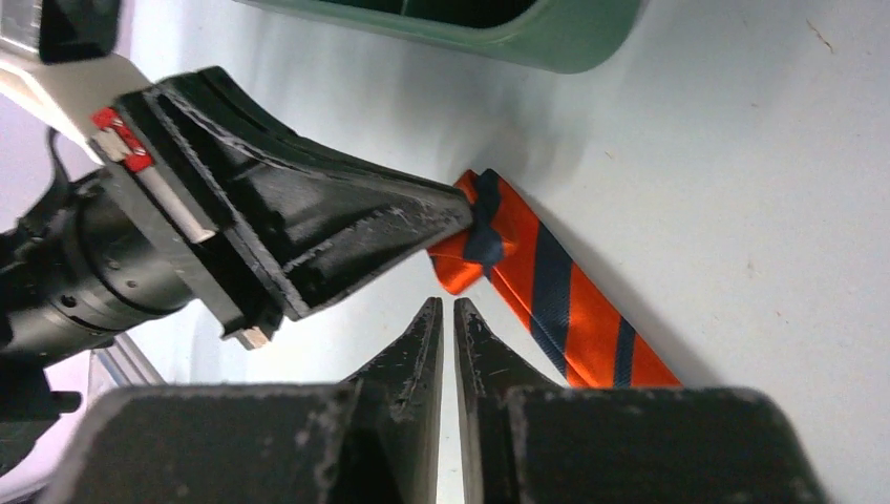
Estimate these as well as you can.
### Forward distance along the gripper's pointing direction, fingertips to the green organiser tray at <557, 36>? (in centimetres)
Approx. 6.8 centimetres

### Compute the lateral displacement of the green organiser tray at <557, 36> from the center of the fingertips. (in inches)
1.4 inches to the right

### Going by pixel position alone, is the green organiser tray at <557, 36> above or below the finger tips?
Above

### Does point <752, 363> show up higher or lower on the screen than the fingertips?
Lower

